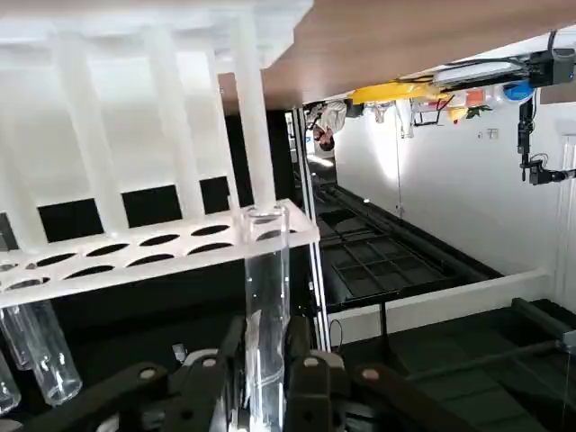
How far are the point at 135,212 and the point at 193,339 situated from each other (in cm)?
59.7

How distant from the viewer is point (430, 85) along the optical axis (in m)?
0.702

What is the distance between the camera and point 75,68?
0.377 feet

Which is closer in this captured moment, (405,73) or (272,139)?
(405,73)

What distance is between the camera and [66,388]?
170 millimetres

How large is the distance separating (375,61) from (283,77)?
94mm

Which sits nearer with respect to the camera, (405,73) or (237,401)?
(237,401)

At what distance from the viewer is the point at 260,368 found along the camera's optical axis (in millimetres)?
140

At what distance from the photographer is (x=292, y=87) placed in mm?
481

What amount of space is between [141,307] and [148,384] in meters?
1.486

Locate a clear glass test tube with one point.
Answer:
(266, 287)

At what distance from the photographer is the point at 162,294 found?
1.440 meters

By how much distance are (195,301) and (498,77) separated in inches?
51.14

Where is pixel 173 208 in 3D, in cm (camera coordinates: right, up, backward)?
(-45.5, 4.9, -136.4)

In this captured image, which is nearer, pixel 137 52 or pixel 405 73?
pixel 137 52

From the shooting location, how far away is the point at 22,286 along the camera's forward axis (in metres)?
0.153

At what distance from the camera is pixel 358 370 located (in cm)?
10.6

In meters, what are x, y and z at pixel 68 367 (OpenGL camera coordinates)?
(-0.111, -0.074, -0.175)
